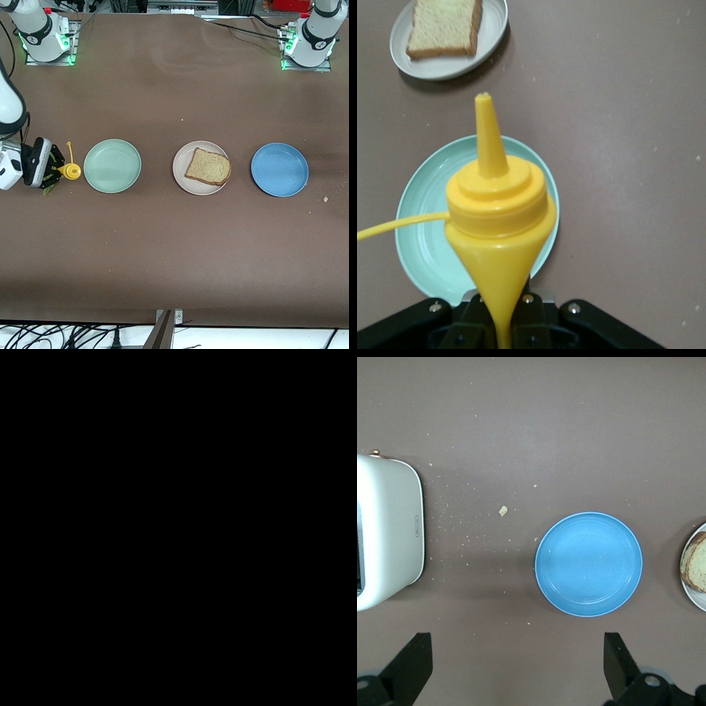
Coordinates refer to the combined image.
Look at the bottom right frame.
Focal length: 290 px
Does the toaster at column 385, row 533 lie left or right of the jaws?
Answer:
left
Suppose you drive the end effector forward by 17 cm. Would you still come up short of the toaster at column 385, row 533?
Answer:
yes
